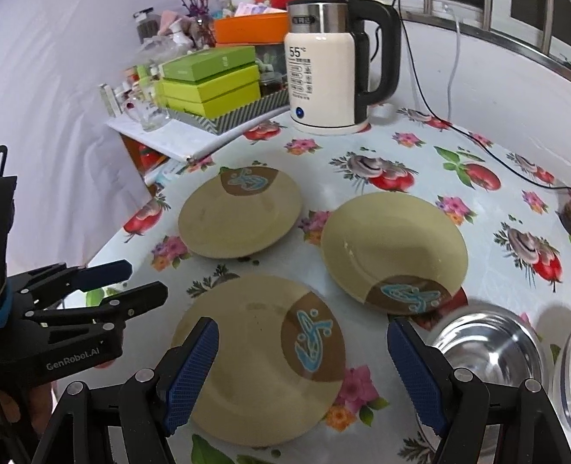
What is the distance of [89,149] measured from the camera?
0.81 meters

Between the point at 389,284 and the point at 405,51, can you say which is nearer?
the point at 389,284

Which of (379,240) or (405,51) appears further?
(405,51)

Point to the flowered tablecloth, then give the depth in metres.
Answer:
[430, 163], 0.353 metres

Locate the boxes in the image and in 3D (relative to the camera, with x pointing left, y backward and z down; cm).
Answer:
(210, 81), at (14.9, -44.7, -29.5)

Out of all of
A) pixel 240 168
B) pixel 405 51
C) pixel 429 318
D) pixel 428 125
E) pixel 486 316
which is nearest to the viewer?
pixel 486 316

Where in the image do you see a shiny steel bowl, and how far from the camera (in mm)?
(491, 345), 159 mm

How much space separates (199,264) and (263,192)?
11.8 centimetres

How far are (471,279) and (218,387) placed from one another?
0.26 meters

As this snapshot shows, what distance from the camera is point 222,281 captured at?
0.856ft

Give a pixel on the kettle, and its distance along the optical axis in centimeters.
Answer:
[322,81], 36.1 centimeters

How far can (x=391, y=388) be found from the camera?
0.560 ft

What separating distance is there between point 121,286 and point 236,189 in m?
0.19

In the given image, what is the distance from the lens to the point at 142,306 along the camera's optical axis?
15.9 cm

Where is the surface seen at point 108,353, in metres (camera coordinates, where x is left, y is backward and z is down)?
(0.098, -0.111, 0.064)

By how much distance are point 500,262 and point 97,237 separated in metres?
1.34

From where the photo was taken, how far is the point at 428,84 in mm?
505

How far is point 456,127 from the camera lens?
0.43m

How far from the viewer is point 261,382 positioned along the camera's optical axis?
0.19 m

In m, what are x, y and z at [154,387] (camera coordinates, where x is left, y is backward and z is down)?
(0.042, -0.066, 0.047)

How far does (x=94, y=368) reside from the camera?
0.21 meters
